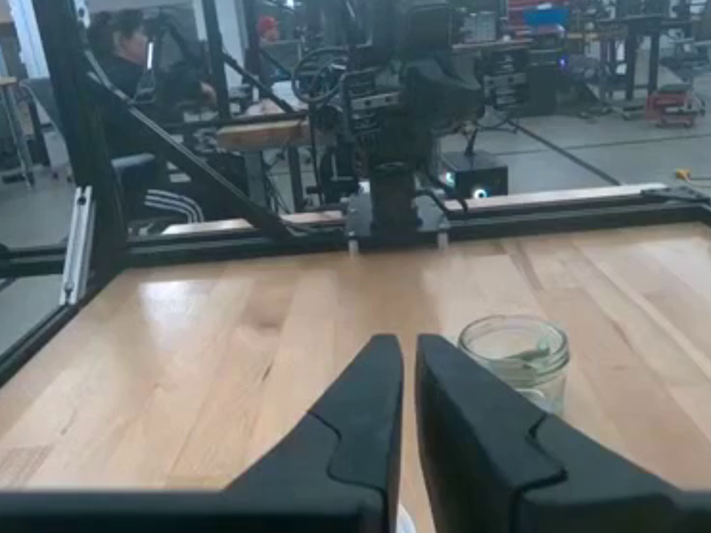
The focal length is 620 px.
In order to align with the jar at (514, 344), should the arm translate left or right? right
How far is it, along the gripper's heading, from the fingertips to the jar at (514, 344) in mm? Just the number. 285
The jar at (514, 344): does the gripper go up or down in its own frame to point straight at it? down
